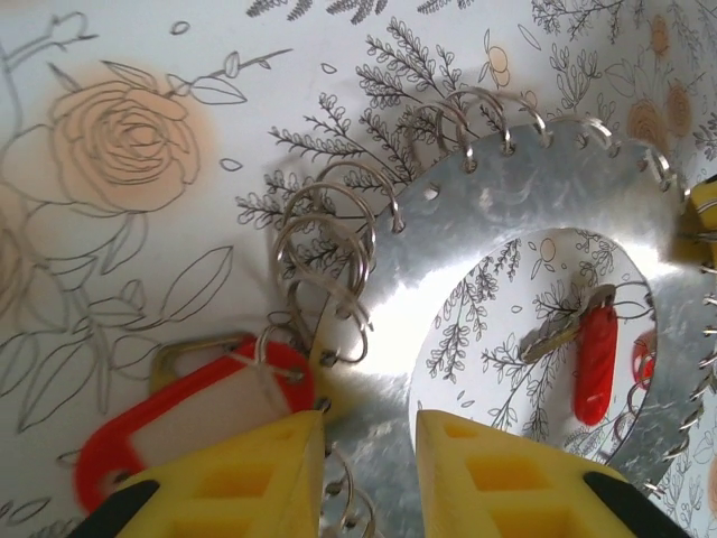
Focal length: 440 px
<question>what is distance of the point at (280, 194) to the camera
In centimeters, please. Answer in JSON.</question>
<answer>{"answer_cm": 10.4}</answer>
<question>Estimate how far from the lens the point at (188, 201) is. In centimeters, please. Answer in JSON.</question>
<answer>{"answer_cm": 9.3}</answer>
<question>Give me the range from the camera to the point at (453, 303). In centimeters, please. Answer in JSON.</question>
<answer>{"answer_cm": 13.5}</answer>
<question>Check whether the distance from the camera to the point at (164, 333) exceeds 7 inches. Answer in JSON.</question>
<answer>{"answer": false}</answer>
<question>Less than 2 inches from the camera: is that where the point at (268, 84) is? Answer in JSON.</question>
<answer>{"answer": false}</answer>
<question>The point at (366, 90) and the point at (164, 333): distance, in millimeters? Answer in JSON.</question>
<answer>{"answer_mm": 80}</answer>
